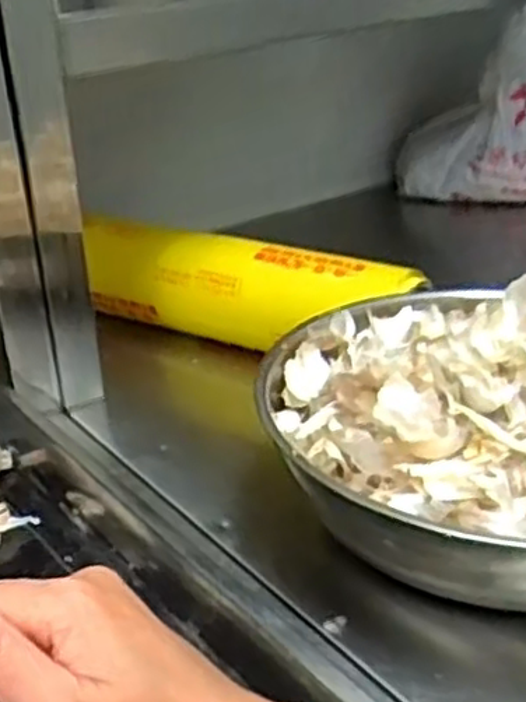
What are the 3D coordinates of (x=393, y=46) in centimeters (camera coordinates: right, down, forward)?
(19.3, -44.9, 136.8)

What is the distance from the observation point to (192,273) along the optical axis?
822mm

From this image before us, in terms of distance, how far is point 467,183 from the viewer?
124.4 centimetres

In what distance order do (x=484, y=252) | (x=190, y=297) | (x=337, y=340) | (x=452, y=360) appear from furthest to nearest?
(x=484, y=252) > (x=190, y=297) > (x=337, y=340) > (x=452, y=360)

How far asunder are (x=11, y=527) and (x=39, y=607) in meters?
0.320

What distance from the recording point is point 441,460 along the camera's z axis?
49.1 centimetres

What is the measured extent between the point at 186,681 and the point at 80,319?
0.476 metres

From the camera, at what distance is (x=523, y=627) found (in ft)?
1.821

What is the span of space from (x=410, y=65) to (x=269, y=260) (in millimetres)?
717

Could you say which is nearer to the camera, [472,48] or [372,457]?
[372,457]

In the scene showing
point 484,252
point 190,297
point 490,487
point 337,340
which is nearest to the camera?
point 490,487

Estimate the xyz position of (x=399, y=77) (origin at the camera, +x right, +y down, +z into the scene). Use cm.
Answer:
(20.5, -41.1, 139.0)

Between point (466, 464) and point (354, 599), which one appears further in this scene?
point (354, 599)

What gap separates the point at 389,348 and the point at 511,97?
73.1 cm

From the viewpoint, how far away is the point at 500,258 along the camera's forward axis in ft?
4.159

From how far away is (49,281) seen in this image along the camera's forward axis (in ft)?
2.280

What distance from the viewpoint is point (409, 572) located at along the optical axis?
0.505 metres

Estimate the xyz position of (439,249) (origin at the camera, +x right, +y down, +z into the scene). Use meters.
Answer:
(0.257, -0.145, 1.315)

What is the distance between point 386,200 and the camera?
53.33 inches

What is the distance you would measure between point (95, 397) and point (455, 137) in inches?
28.76

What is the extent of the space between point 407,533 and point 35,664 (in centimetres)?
26.0

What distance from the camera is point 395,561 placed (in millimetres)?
505

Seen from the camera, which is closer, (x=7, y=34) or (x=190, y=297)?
(x=7, y=34)
